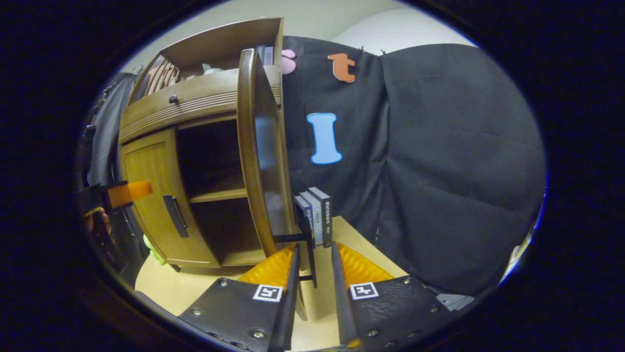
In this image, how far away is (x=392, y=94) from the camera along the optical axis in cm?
77.6

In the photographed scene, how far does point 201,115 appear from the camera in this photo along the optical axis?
26.6cm

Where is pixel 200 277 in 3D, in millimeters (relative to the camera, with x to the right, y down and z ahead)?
(-359, 353, 305)

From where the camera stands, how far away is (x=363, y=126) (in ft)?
2.777

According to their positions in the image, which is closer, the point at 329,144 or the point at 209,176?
the point at 209,176

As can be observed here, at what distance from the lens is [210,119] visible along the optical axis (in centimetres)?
28.1

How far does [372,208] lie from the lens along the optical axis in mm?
1014

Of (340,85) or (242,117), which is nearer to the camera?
(242,117)

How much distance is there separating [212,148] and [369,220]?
3.546 feet

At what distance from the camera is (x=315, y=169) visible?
837 mm

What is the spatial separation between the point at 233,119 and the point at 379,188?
952 mm

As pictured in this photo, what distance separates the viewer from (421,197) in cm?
70.6

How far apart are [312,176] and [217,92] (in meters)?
0.656

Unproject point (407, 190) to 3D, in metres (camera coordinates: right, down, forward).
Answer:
(0.549, 0.073, 0.792)

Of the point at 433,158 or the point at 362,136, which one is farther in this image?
the point at 362,136

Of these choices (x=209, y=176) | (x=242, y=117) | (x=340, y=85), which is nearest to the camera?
(x=242, y=117)

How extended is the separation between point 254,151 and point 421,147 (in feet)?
2.839

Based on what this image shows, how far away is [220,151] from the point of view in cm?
60.7

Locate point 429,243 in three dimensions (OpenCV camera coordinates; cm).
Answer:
(65.0, 40.4, 62.8)

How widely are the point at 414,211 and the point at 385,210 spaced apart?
0.811 ft

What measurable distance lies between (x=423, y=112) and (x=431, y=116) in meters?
0.061

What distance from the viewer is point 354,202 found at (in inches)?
37.67

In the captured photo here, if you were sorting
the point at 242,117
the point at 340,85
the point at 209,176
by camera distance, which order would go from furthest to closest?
the point at 340,85
the point at 209,176
the point at 242,117
